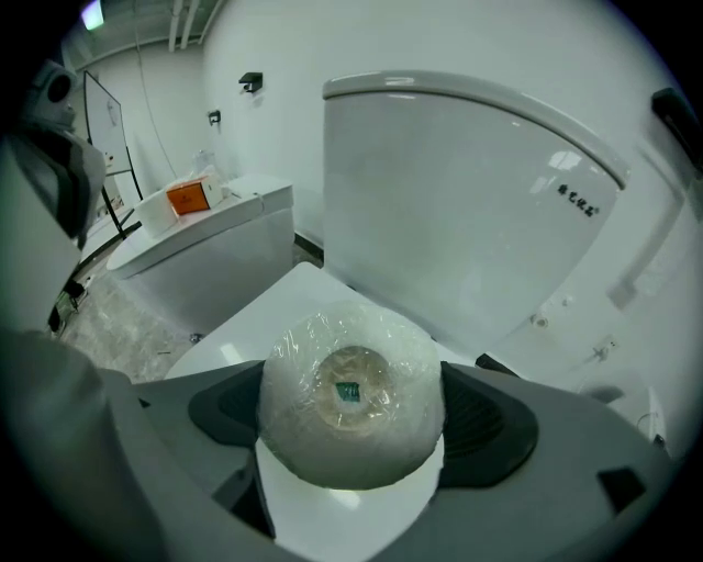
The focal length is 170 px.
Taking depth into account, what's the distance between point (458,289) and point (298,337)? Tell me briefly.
Around 20.2 cm, point to point.

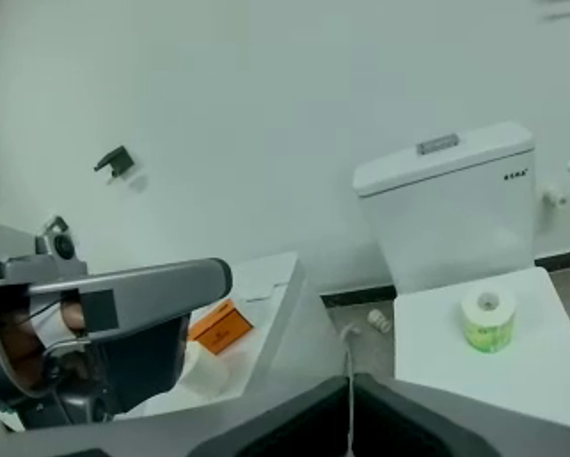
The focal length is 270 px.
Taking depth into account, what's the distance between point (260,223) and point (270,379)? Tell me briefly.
Around 65.2 cm, point to point.

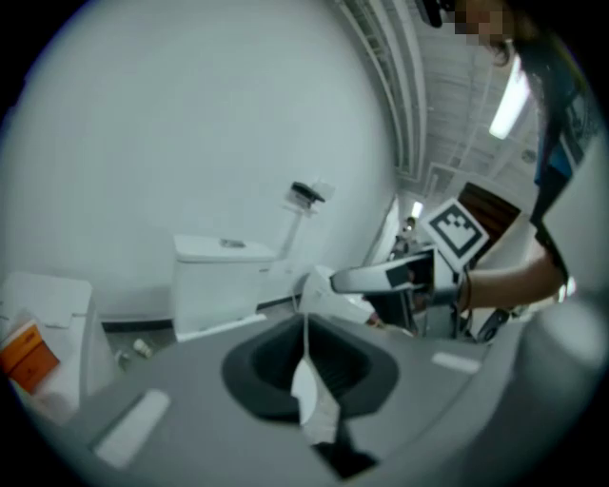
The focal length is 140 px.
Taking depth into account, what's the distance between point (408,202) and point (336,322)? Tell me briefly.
Around 476.3 cm, point to point.

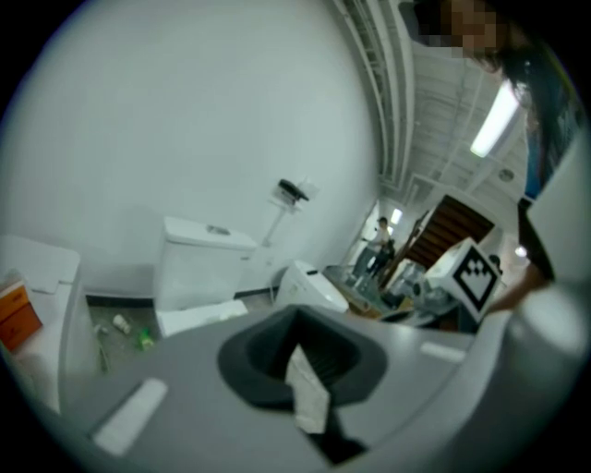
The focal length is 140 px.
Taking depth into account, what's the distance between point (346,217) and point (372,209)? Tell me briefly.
Around 158.3 cm, point to point.

